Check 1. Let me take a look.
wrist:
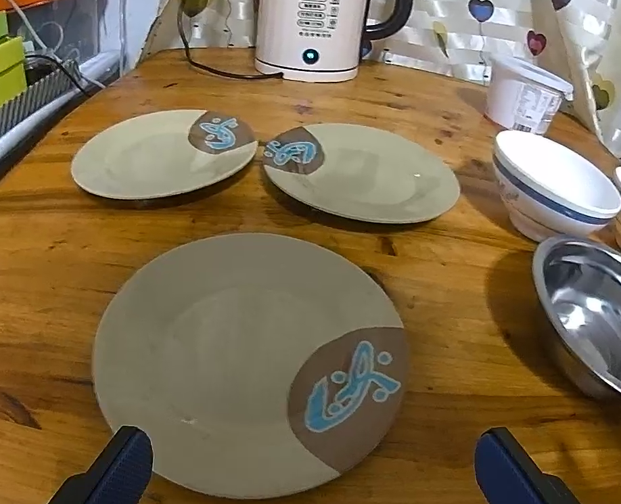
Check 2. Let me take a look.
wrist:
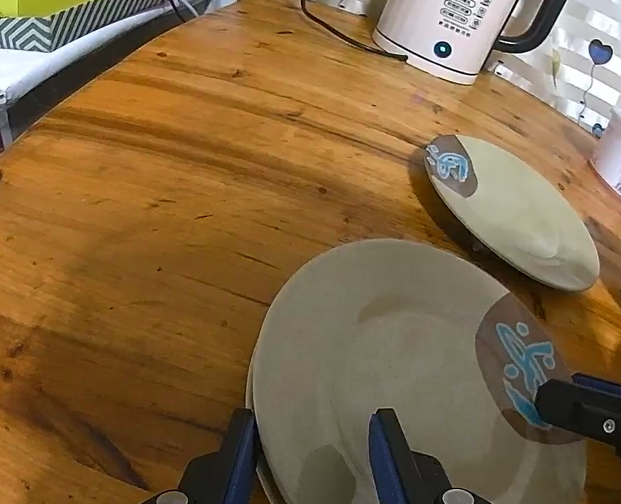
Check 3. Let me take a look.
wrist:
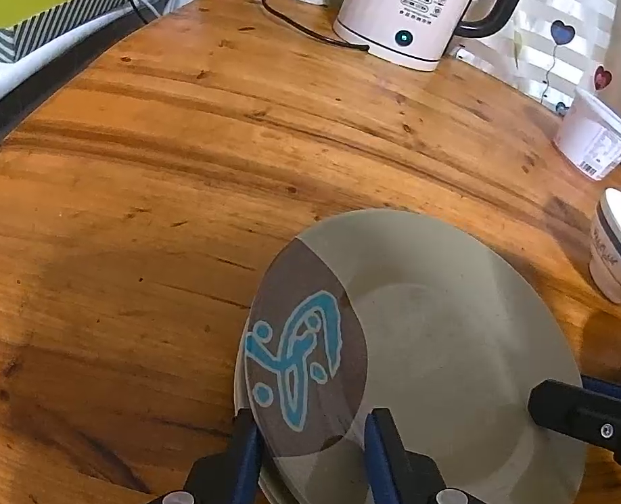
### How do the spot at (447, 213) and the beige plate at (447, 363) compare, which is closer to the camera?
the beige plate at (447, 363)

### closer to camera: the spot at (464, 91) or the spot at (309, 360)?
the spot at (309, 360)

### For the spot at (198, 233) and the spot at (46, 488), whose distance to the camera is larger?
the spot at (198, 233)

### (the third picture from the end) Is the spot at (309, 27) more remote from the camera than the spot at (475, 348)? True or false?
true

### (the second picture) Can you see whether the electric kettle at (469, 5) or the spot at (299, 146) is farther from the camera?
the electric kettle at (469, 5)

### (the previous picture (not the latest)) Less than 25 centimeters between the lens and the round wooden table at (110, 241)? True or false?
true

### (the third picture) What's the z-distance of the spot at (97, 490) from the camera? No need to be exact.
approximately 11 centimeters

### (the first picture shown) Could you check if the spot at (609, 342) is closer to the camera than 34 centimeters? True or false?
true

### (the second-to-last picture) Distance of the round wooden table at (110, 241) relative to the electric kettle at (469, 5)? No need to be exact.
approximately 44 centimeters

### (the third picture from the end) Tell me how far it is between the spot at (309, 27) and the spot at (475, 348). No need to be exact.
approximately 44 centimeters

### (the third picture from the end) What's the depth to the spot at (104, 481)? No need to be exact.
approximately 7 centimeters

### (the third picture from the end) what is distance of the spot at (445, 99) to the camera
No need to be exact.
approximately 54 centimeters

